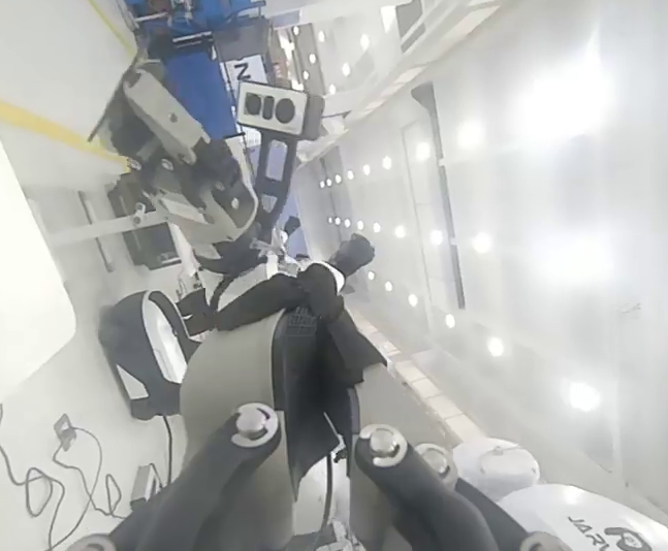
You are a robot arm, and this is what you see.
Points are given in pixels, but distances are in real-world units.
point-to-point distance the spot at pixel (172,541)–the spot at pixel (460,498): 4.9 cm
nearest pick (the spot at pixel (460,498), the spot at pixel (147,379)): The spot at pixel (460,498)
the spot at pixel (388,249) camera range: 726.8 cm
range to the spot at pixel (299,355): 12.1 cm
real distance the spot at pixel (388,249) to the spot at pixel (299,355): 720.6 cm
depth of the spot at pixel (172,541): 6.8 cm
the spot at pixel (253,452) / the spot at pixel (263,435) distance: 0.4 cm
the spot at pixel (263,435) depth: 9.1 cm
